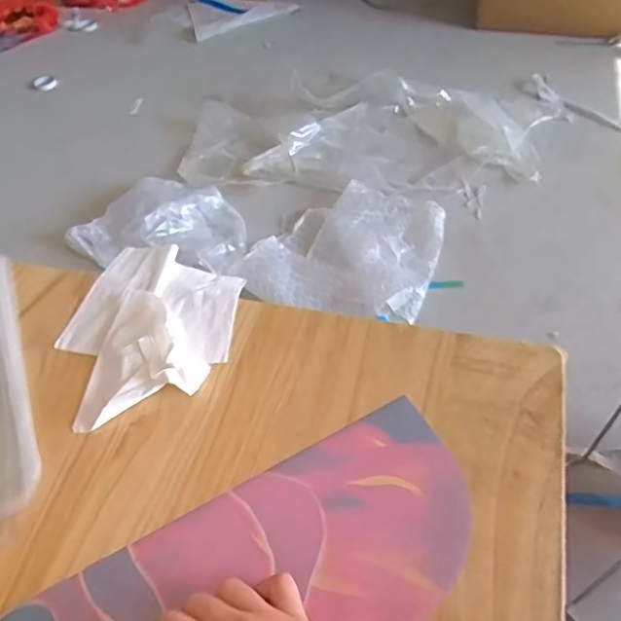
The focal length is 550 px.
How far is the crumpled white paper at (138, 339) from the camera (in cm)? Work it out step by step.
Edges: (56, 340), (231, 340)
True size ≈ 18.6 cm
Size in the image = 231 - 56 = 175 px
Depth = focal length · true size / size in the image = 550 · 18.6 / 175 = 58.5 cm
